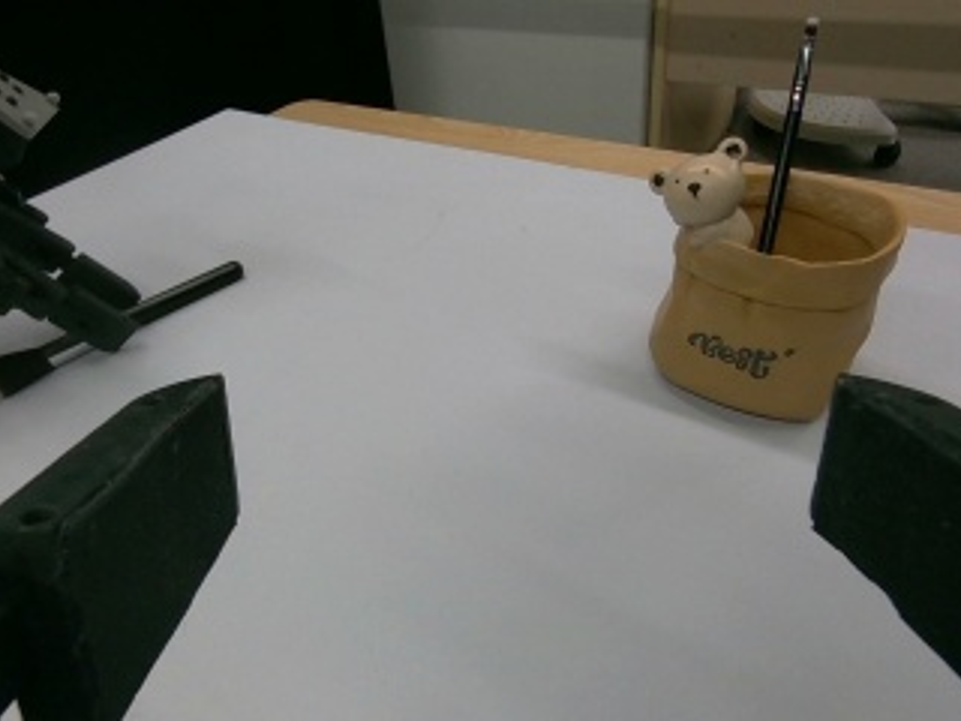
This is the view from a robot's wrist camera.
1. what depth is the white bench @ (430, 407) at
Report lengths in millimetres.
297
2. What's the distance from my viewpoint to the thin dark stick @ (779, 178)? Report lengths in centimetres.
25.9
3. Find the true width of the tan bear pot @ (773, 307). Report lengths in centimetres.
7.5
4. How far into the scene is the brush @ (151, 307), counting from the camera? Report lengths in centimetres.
37.9
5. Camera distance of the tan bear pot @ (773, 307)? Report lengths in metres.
0.232
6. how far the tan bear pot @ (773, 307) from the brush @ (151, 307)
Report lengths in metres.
0.327
